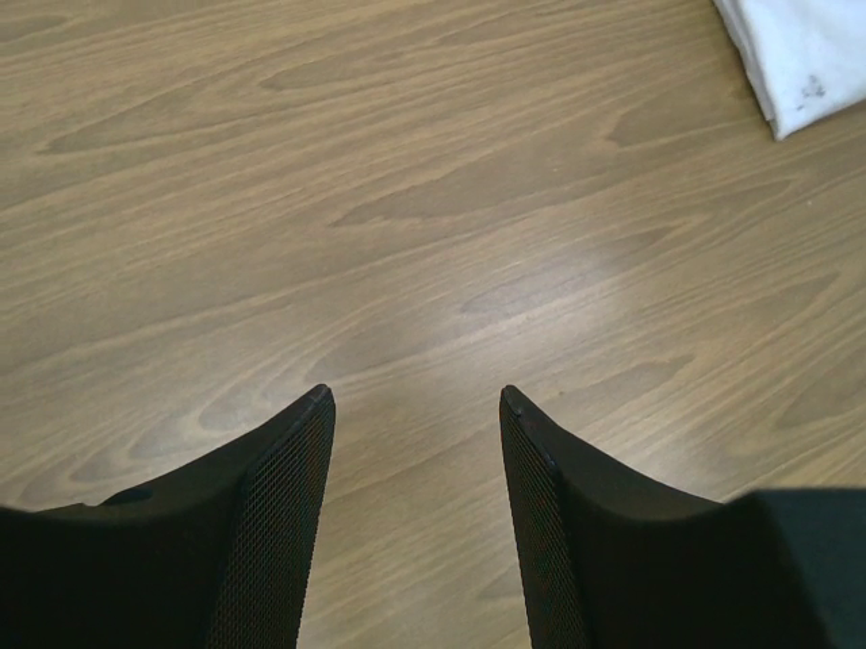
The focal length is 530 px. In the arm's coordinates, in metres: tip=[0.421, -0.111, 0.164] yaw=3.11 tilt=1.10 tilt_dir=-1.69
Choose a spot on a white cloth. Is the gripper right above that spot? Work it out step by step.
White cloth: pixel (801, 47)
Going straight down, the gripper lands at: (376, 423)
Offset right in the image ~ 0.283 m
Offset up in the image ~ 0.256 m
Image right, in the arm's axes = (cos(yaw), sin(yaw)) = (cos(3.11), sin(3.11)) = (-1.000, 0.032)
Image up, in the arm's axes = (-sin(yaw), cos(yaw)) = (-0.032, -1.000)
Move = offset right * image right + offset up * image up = 0.283 * (-1.000, 0.032) + 0.256 * (-0.032, -1.000) = (-0.291, -0.247) m
Target = tip + move = (0.421, -0.111) + (-0.291, -0.247) = (0.130, -0.358) m
Length of the move = sqrt((-0.291)**2 + (-0.247)**2) = 0.382 m
Lined up (within 0.02 m)? 0.382 >= 0.02, so no
